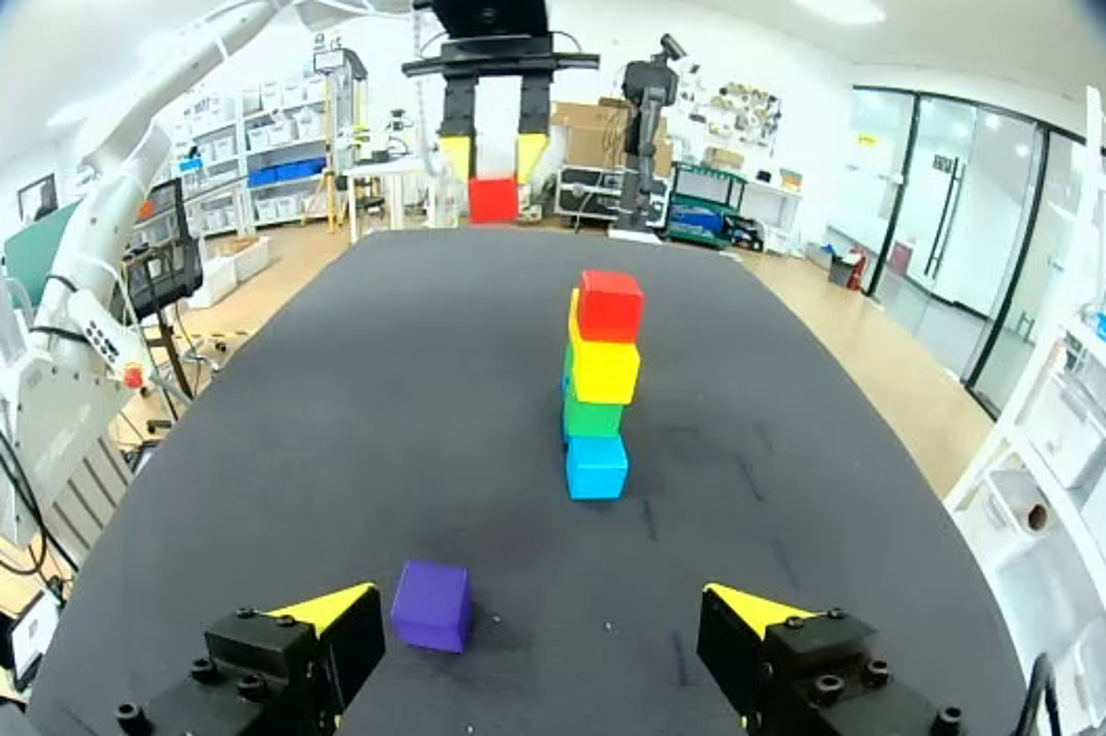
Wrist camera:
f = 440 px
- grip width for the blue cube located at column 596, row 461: 3.5 centimeters.
